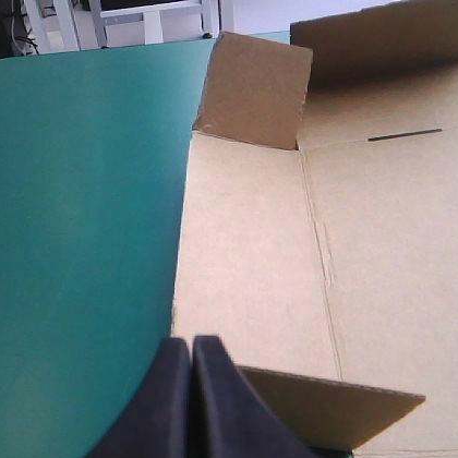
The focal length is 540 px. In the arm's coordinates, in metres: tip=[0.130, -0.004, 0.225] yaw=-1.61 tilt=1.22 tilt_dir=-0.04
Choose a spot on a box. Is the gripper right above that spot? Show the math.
Box: pixel (408, 251)
Going straight down, the gripper lands: below the picture
Error right in the picture ≈ 0.148 m
Error up in the picture ≈ 0.197 m
Picture right, in the arm's axes = (cos(yaw), sin(yaw)) = (cos(-1.61), sin(-1.61)) = (-0.039, -0.999)
Picture up, in the arm's axes = (-sin(yaw), cos(yaw)) = (0.999, -0.039)
Move = error right * picture right + error up * picture up = 0.148 * (-0.039, -0.999) + 0.197 * (0.999, -0.039) = (0.191, -0.156) m
New position = tip + move = (0.130, -0.004) + (0.191, -0.156) = (0.321, -0.160) m
Length of the move = sqrt(0.191^2 + (-0.156)^2) = 0.247 m
Lined up (within 0.02 m)? 0.247 >= 0.02, so no
